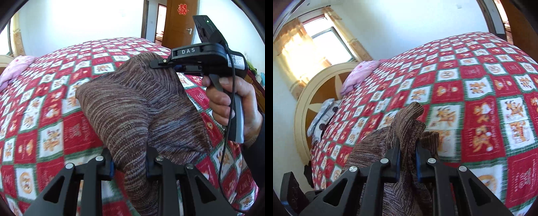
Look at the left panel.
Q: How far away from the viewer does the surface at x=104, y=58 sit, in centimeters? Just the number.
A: 42.2
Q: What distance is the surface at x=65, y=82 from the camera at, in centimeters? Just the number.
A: 30.7
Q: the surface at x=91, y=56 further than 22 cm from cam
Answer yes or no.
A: Yes
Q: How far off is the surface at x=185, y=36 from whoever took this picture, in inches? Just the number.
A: 58.5
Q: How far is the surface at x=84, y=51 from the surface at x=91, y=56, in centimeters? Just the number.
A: 21.8
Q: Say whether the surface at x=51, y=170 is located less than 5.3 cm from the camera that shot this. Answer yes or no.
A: No
